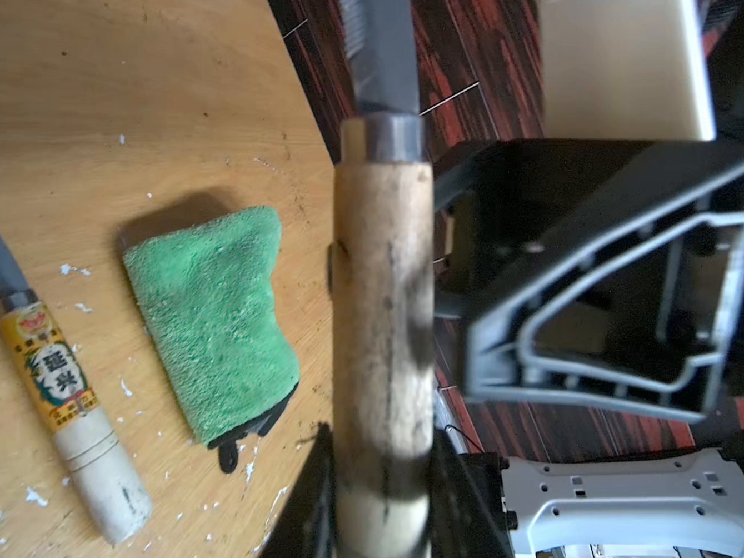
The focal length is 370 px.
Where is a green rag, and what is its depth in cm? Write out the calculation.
Pixel: (201, 271)
Opposite edges: (196, 225), (258, 415)
Size in the image = sqrt((258 - 196)^2 + (415 - 225)^2) = 200 px
Actual size: about 13.6 cm
Depth = focal length * actual size / size in the image = 370 * 13.6 / 200 = 25.2 cm
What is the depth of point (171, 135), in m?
0.34
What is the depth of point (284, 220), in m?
0.45
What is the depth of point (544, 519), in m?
0.33
